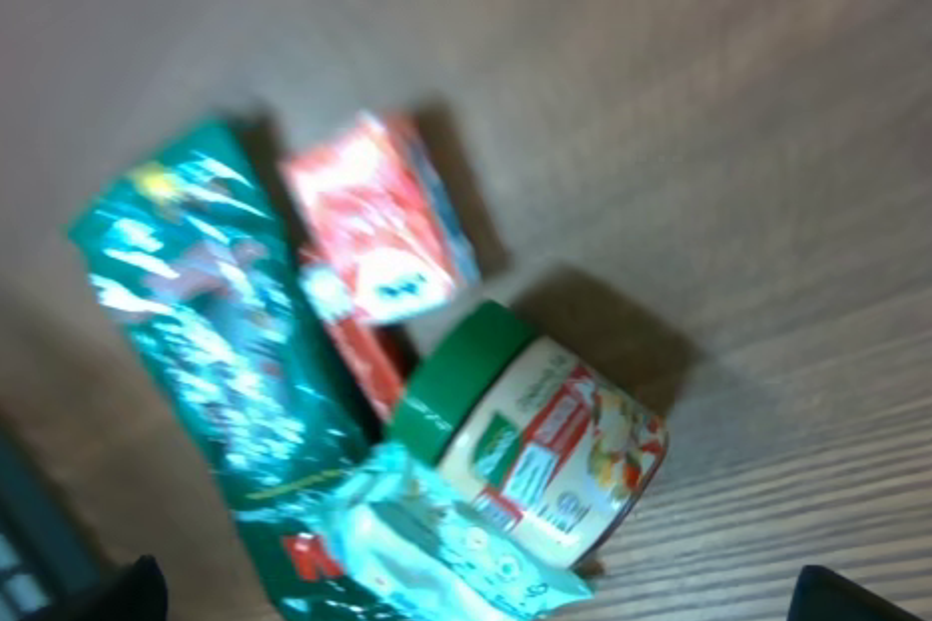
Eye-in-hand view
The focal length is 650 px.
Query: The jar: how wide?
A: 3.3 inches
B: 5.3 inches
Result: A
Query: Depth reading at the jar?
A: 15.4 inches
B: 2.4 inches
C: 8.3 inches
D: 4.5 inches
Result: C
